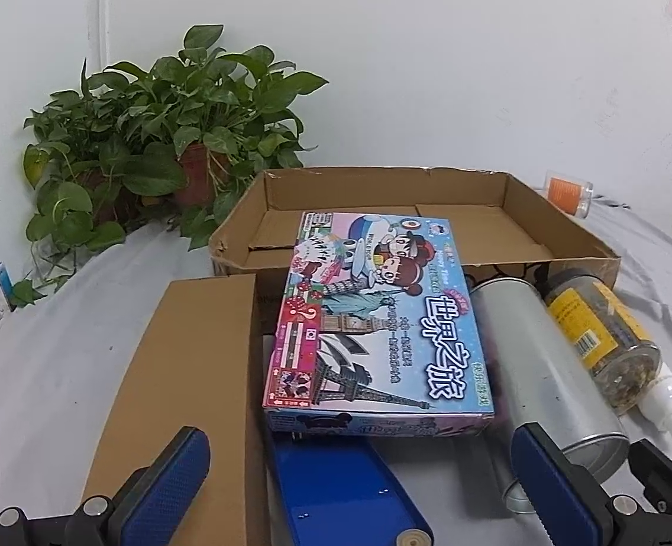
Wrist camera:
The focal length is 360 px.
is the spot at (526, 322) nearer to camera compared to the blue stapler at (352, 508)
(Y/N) N
